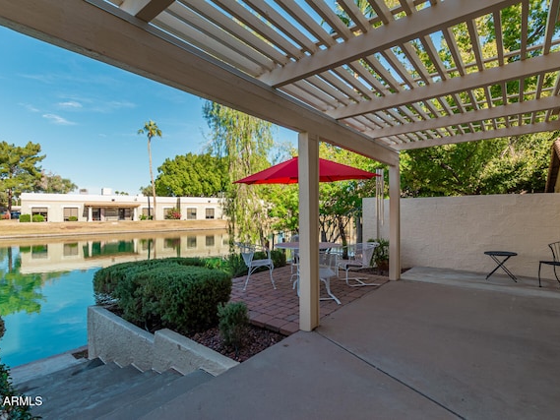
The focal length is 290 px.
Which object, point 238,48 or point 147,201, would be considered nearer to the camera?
point 238,48

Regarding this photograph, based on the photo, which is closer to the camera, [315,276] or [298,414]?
[298,414]

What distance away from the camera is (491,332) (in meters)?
2.86

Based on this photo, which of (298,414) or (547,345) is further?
(547,345)

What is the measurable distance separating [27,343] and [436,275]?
796 centimetres

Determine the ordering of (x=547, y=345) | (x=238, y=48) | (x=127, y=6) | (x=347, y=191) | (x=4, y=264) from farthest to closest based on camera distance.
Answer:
(x=4, y=264), (x=347, y=191), (x=547, y=345), (x=238, y=48), (x=127, y=6)

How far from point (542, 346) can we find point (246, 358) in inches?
106

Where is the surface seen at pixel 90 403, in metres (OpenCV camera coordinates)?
(-1.48, 1.52, 2.29)

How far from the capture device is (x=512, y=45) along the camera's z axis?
7.23 meters

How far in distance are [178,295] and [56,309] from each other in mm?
6379

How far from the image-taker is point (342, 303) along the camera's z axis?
386 centimetres

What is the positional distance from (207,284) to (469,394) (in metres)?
2.42

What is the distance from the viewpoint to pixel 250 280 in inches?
207

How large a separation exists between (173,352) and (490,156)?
9.72 m

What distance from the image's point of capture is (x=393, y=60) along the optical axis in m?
2.42

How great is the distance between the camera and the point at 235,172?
8287mm

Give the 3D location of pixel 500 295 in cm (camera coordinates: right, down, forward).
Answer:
(328, 127, 418)

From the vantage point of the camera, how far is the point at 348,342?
8.79 feet

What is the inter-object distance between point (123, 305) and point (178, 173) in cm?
3396

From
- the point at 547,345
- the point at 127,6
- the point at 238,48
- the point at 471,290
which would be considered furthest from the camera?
the point at 471,290

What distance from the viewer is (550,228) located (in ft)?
17.1

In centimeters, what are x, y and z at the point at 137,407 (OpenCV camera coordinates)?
(-91, 126, 186)

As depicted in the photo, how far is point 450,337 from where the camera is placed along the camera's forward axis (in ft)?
9.05
